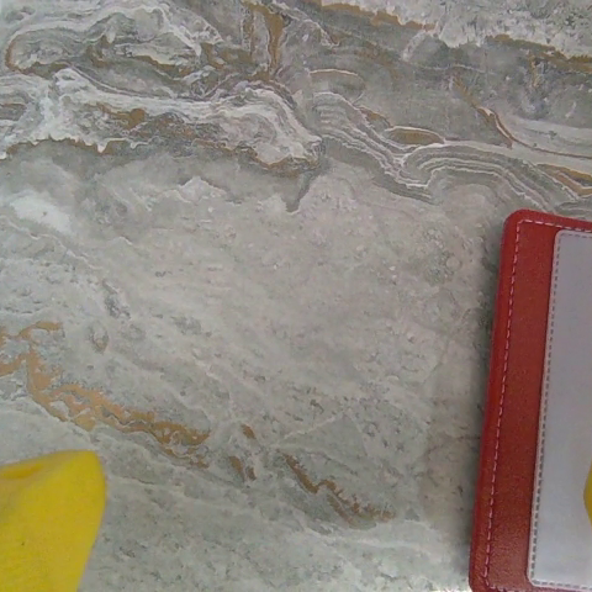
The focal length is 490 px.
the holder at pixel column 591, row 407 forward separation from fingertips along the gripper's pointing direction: 4 centimetres
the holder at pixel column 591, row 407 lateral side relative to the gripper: right
